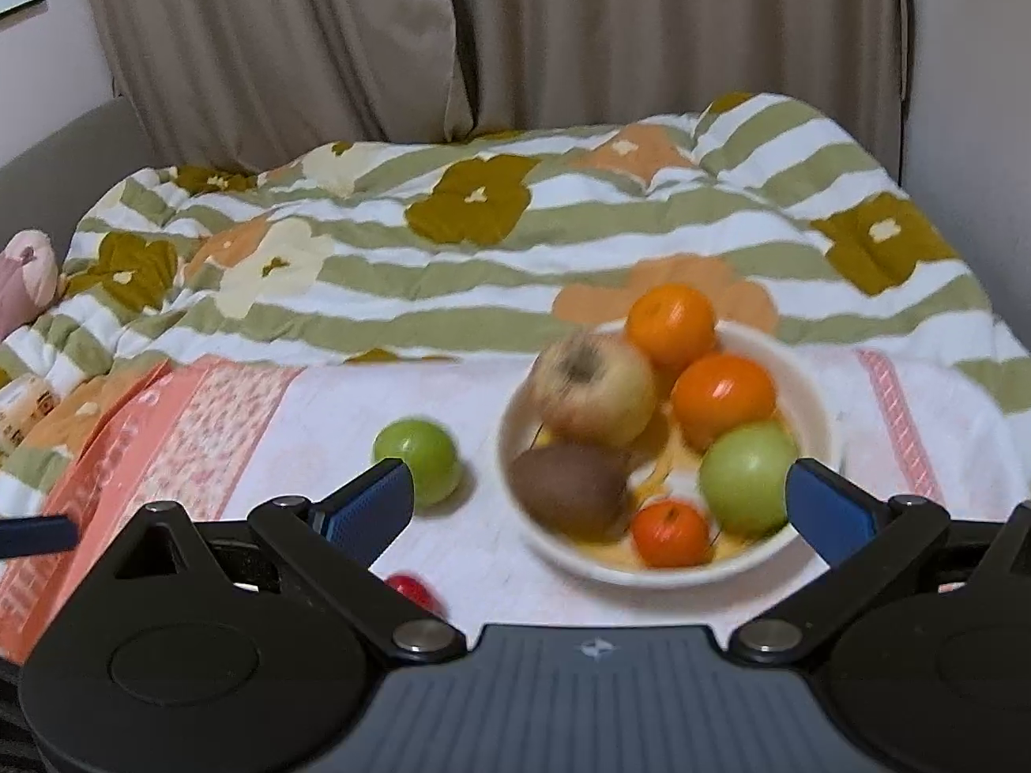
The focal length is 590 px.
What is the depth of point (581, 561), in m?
0.263
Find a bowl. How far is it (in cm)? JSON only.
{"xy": [803, 407], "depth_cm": 33.8}
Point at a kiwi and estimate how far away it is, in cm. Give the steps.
Location: (570, 486)
Endpoints: (511, 488), (628, 494)
Size in the image = sqrt((628 - 511)^2 + (494 - 488)^2) = 117 px
Actual size ≈ 6.1 cm
Distance from the camera = focal length * actual size / size in the image = 590 * 6.1 / 117 = 30.8 cm
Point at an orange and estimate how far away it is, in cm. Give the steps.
Location: (724, 393)
Endpoints: (675, 417), (767, 372)
Size in the image = sqrt((767 - 675)^2 + (417 - 372)^2) = 102 px
Actual size ≈ 5.8 cm
Distance from the camera = focal length * actual size / size in the image = 590 * 5.8 / 102 = 33.5 cm
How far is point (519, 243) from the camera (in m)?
0.918
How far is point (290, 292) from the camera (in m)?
0.889
